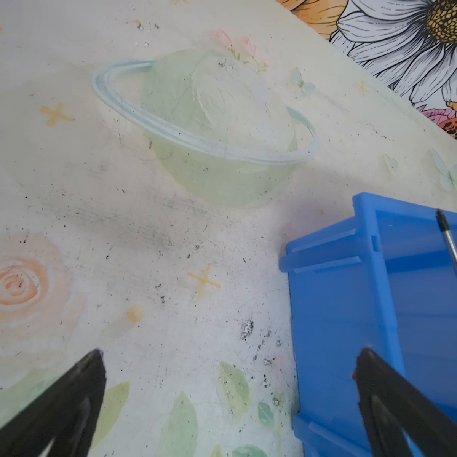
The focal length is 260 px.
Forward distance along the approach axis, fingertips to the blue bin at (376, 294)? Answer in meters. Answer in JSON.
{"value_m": 0.071}
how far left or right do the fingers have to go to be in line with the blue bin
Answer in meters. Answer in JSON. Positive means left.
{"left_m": -0.099}
